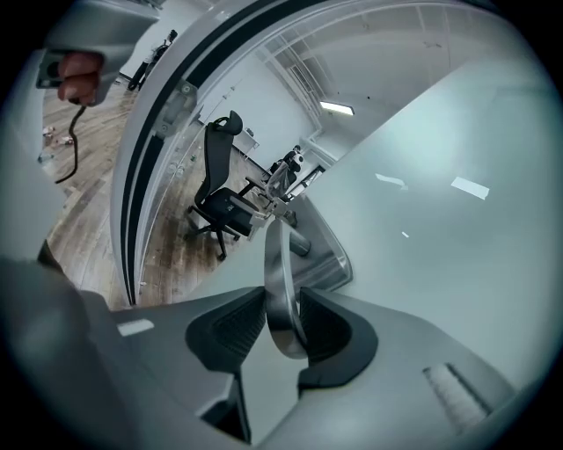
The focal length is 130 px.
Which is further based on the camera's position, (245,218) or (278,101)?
(278,101)

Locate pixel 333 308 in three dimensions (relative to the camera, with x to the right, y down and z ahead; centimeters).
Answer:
(3.0, 5.2, 6.9)

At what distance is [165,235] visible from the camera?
93.9 centimetres

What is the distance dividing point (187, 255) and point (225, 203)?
58.7 centimetres

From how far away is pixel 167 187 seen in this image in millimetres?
1218

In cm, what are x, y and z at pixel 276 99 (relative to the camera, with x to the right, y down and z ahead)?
(-20.3, -361.4, 305.0)

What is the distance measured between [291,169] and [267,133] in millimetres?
2140

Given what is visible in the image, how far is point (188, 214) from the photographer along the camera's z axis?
1272 millimetres

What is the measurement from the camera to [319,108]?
335.3 centimetres

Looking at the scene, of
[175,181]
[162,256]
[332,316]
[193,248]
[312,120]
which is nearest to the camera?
[332,316]

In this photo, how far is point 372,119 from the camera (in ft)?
7.56

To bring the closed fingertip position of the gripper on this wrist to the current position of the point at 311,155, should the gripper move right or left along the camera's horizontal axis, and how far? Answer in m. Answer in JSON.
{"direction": "right", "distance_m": 0.926}

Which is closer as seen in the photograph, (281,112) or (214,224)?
(214,224)

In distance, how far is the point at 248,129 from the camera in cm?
342.7

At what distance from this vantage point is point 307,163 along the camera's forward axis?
13.337 ft

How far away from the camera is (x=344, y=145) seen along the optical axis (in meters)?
3.27

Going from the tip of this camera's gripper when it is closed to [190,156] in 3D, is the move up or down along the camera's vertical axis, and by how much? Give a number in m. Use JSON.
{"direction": "up", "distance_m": 1.232}

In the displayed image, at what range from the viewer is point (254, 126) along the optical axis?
3.42 metres

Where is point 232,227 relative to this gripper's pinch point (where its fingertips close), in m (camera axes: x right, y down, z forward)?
(-0.455, -0.013, 1.049)

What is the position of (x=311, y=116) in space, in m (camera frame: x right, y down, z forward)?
(0.898, -3.389, 3.500)

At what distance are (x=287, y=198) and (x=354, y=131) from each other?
295.7cm

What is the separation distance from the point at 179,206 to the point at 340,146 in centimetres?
403.9

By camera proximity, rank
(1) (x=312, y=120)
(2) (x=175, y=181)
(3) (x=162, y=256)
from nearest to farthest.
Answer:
1. (3) (x=162, y=256)
2. (2) (x=175, y=181)
3. (1) (x=312, y=120)

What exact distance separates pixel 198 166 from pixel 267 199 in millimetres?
1683

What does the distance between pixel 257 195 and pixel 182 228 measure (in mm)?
2008

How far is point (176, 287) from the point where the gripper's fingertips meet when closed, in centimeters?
113.0

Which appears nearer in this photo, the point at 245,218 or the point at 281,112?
the point at 245,218
